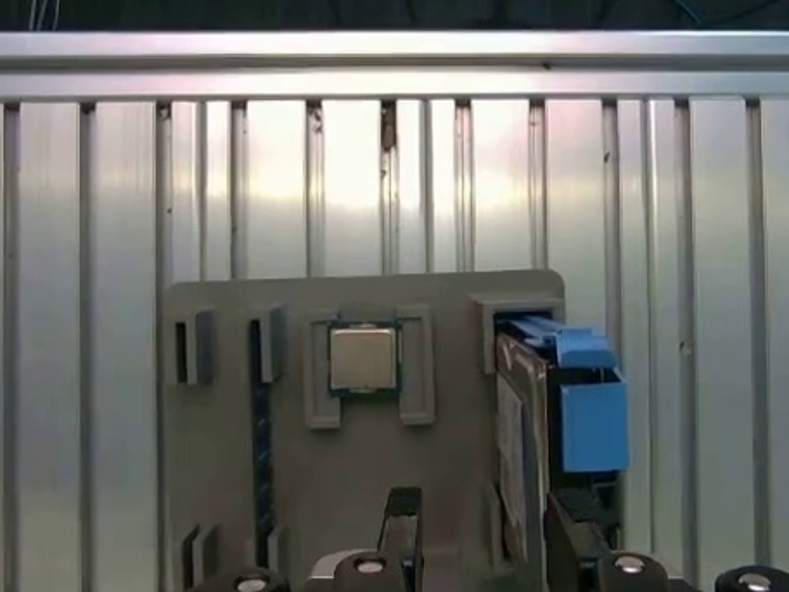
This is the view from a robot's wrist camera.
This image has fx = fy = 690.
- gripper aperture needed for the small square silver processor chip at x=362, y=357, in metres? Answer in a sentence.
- The estimated width of the small square silver processor chip at x=362, y=357 is 0.034 metres.
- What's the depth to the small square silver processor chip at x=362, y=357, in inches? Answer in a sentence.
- From the viewpoint of this photo, the small square silver processor chip at x=362, y=357 is 13.5 inches away.
